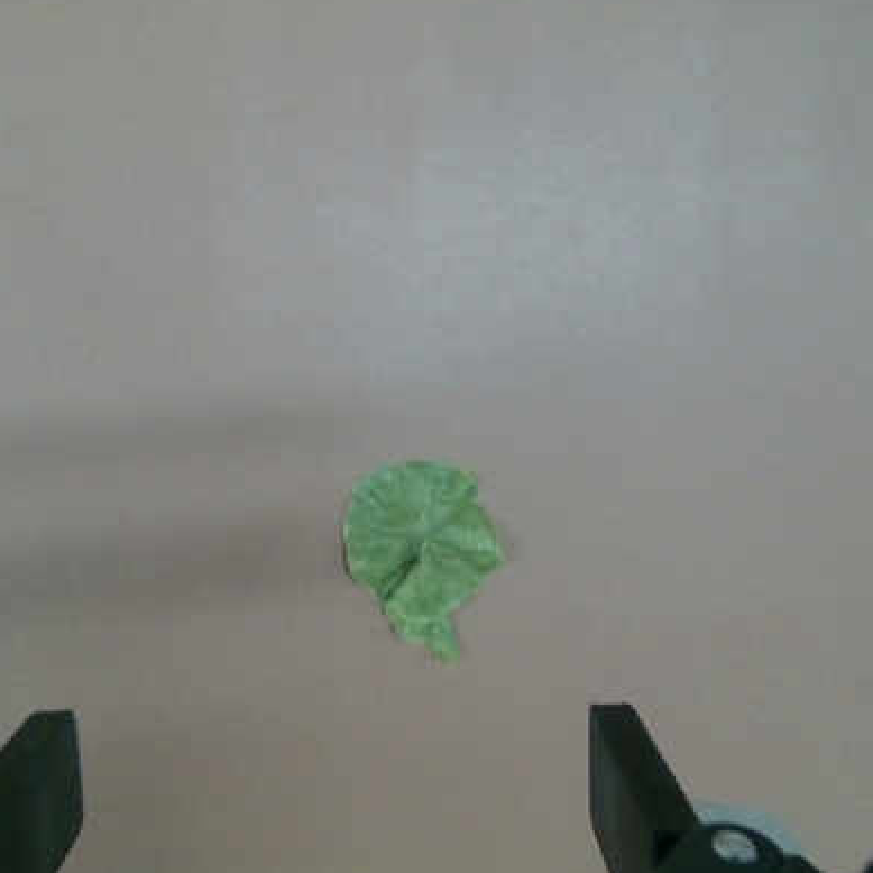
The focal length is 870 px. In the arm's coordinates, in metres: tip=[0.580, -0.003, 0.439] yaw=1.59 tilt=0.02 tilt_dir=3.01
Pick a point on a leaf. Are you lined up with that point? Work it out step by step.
Leaf: pixel (420, 539)
Spot straight below the gripper: (369, 429)
Gap right in the picture ≈ 0.035 m
Gap up in the picture ≈ -0.077 m
Picture right, in the arm's axes = (cos(yaw), sin(yaw)) = (cos(1.59), sin(1.59)) = (-0.019, 1.000)
Picture up, in the arm's axes = (-sin(yaw), cos(yaw)) = (-1.000, -0.019)
Move = gap right · picture right + gap up · picture up = 0.035 · (-0.019, 1.000) + (-0.077) · (-1.000, -0.019) = (0.076, 0.036) m
Target = tip + move = (0.580, -0.003) + (0.076, 0.036) = (0.656, 0.033) m
Length of the move = √(0.076² + 0.036²) = 0.084 m
Lined up (within 0.02 m)? 0.084 ≥ 0.02, so no
